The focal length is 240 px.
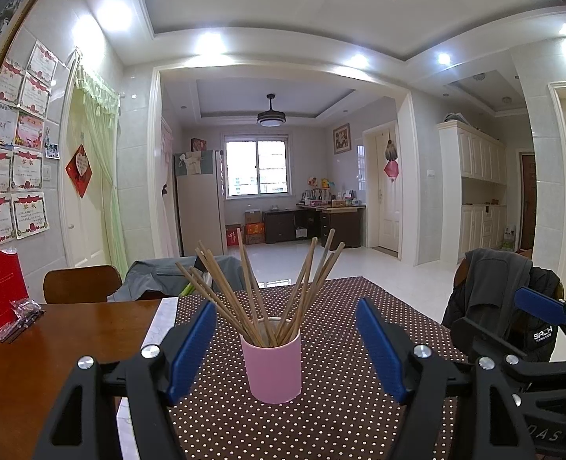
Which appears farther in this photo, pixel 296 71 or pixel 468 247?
pixel 468 247

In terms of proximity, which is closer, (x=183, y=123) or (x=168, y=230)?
(x=168, y=230)

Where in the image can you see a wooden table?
(47, 355)

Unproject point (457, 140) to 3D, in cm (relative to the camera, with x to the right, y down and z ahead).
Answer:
(239.4, -126.2, 253.9)

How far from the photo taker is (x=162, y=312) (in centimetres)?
56.2

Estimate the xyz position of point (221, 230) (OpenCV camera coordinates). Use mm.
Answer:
(-949, -1, 3701)

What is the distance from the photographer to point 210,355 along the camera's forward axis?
401mm

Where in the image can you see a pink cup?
(271,366)

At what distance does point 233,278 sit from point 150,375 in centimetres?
74.8

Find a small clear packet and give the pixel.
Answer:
(24, 315)

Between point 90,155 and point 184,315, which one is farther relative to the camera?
point 90,155

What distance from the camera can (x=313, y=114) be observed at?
4606mm

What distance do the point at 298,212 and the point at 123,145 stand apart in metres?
3.645

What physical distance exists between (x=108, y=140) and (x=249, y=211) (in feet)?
11.534

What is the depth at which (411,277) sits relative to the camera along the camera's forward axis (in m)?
2.564

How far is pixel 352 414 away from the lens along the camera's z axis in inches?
9.75

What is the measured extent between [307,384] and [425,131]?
3.498 metres

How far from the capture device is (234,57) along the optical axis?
6.643ft

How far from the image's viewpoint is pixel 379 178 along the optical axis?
386.0 centimetres

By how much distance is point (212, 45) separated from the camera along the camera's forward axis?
179.0cm

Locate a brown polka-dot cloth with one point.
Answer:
(322,429)
